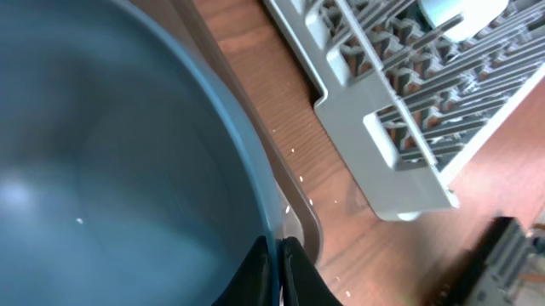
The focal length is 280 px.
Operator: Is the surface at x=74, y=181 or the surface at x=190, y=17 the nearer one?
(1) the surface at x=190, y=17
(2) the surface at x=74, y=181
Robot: (2)
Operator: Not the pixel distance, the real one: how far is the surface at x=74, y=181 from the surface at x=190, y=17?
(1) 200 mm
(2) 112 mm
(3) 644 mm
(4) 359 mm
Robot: (1)
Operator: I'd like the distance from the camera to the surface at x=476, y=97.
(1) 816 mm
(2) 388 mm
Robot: (2)
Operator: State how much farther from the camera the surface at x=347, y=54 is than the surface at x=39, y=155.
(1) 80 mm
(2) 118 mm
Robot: (2)
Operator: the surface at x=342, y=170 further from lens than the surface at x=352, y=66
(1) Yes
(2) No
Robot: (1)
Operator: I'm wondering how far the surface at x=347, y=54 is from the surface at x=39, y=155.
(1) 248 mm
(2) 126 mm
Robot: (1)
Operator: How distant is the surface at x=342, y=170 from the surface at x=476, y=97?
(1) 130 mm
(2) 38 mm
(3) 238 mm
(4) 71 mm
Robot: (3)
